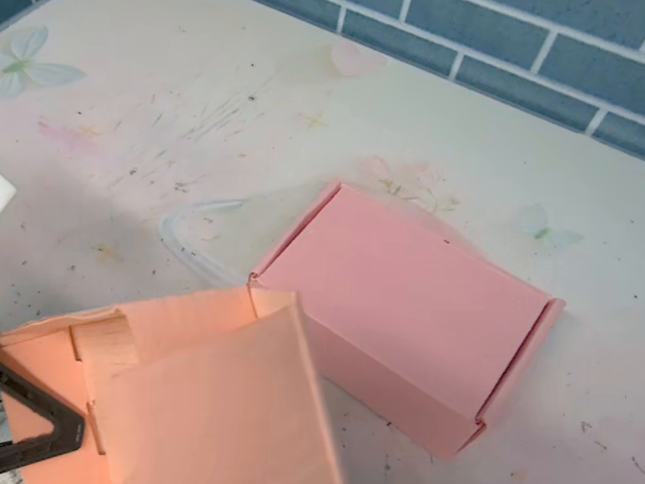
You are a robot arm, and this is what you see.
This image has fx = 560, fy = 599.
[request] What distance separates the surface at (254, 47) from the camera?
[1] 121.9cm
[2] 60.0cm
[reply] [2]
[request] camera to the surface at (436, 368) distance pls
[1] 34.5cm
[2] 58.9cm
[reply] [1]
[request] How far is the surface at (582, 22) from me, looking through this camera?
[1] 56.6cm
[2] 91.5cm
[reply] [1]
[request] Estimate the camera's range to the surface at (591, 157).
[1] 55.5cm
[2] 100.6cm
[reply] [1]
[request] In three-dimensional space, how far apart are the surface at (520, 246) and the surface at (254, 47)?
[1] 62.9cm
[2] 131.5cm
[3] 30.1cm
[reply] [3]
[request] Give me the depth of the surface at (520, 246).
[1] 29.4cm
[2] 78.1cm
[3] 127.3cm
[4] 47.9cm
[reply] [4]
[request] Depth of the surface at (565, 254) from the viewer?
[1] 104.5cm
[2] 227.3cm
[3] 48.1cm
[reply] [3]
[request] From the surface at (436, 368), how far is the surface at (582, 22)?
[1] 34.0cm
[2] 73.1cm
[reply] [1]
